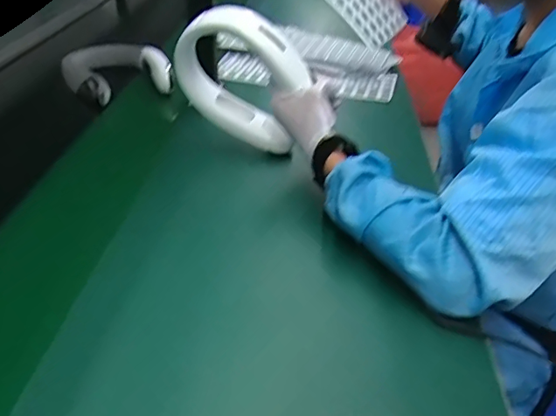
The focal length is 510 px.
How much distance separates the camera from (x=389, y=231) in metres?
0.499

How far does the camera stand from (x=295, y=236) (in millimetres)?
730

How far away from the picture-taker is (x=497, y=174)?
0.466m

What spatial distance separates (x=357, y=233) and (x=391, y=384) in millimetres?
285

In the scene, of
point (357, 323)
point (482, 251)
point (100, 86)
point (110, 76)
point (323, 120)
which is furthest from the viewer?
point (110, 76)

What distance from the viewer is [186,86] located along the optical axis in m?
0.706

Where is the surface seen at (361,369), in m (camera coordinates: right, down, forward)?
(0.118, 0.228, 0.718)

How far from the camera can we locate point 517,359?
669mm

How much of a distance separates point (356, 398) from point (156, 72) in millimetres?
646

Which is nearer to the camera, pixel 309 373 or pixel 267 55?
pixel 267 55

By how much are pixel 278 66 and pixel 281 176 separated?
16.6cm

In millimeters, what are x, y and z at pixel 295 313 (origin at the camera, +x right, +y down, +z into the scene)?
(25, 154, 742)

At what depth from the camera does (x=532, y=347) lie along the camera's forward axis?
66.8 cm

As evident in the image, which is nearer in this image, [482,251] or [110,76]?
[482,251]

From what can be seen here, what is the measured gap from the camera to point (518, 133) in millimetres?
474

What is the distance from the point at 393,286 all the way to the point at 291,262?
0.217 meters

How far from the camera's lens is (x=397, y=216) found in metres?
0.503

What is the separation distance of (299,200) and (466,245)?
0.998 ft

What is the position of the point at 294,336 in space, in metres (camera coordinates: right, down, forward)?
(0.024, 0.187, 0.742)

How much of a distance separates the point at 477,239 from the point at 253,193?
355mm

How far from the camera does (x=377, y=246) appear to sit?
0.516 meters

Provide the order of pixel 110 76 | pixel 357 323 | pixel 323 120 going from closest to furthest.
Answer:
pixel 323 120
pixel 357 323
pixel 110 76

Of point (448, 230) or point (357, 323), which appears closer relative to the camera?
point (448, 230)
